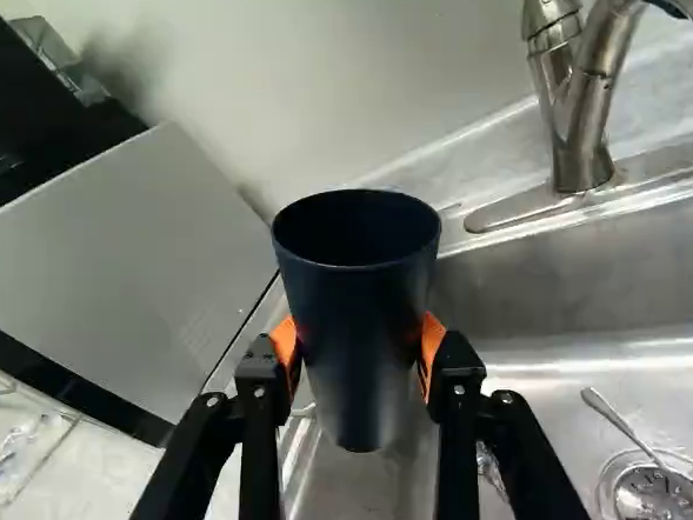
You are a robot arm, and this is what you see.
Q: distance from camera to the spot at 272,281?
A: 540 millimetres from the camera.
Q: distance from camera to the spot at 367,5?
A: 350 millimetres from the camera.
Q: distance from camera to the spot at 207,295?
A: 428 millimetres from the camera.
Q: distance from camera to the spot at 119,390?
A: 321 millimetres from the camera.
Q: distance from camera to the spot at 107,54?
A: 495 millimetres from the camera.
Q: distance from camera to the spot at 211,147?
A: 559 millimetres from the camera.
